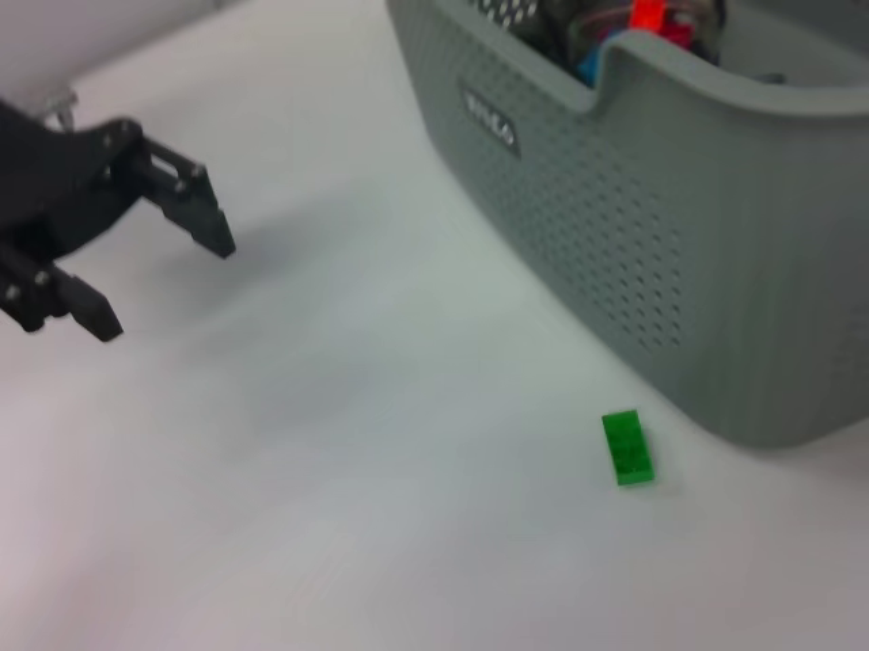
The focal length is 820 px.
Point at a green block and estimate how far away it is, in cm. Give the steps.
Position in the image: (632, 460)
Endpoints: (620, 414), (637, 483)
Span in the image = sqrt((637 - 620)^2 + (483 - 414)^2) = 71 px
Real span ≈ 3.2 cm
Distance = focal length * real span / span in the image = 820 * 3.2 / 71 = 37.0 cm
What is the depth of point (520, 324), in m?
0.429
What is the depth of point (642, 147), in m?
0.275
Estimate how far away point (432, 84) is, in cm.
44.8
